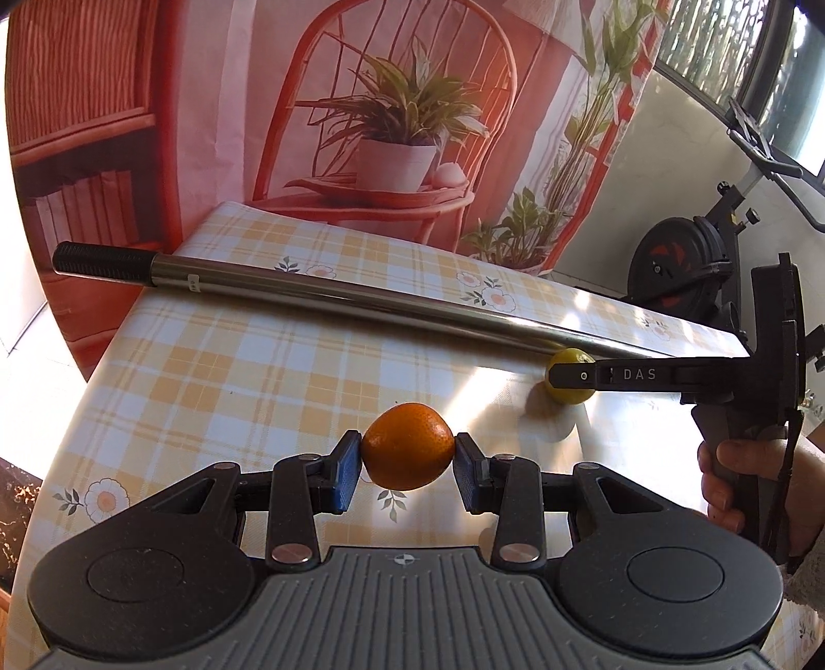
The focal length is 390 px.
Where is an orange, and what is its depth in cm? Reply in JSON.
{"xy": [408, 445], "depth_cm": 13.2}
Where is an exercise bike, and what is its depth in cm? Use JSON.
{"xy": [683, 273], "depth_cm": 106.9}
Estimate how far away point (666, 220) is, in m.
1.17
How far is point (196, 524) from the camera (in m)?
0.06
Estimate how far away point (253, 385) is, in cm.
24.1
